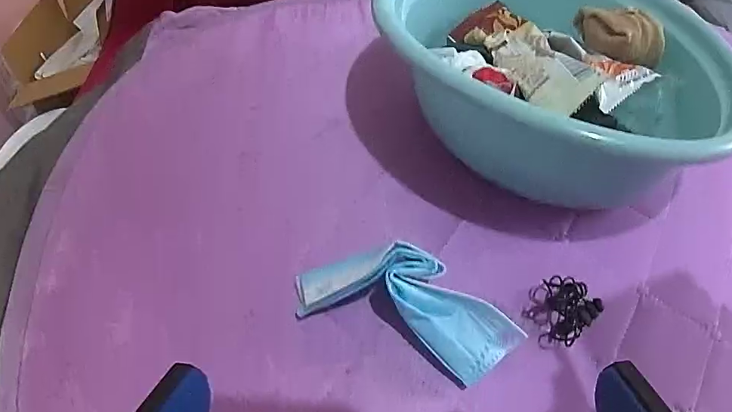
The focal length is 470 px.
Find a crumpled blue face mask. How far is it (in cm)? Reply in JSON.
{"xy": [408, 305], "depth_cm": 20.8}
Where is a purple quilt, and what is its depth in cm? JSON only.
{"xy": [272, 134], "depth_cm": 31.0}
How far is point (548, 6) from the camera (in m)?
0.36
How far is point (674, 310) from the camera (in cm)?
24.5
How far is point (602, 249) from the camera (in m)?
0.27
